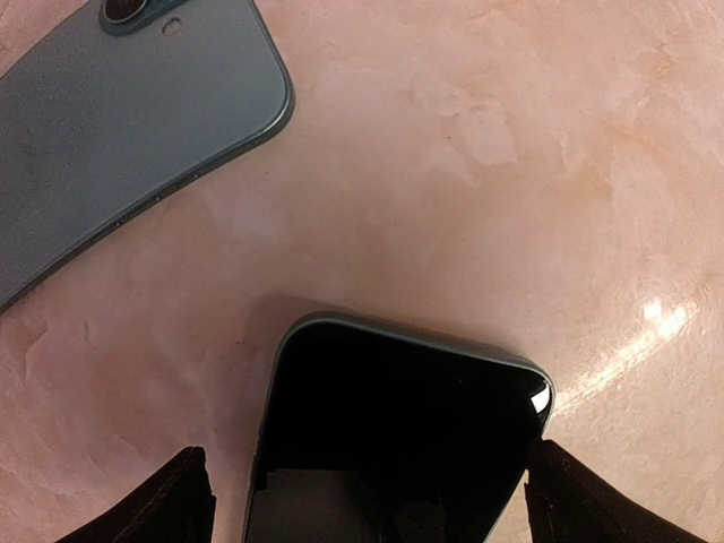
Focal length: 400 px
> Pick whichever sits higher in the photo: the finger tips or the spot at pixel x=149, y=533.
the finger tips
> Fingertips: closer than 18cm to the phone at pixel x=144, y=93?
yes
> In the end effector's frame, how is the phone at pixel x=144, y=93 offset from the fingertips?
5.8cm left; 9.1cm up; 3.5cm forward
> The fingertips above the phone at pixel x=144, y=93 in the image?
no
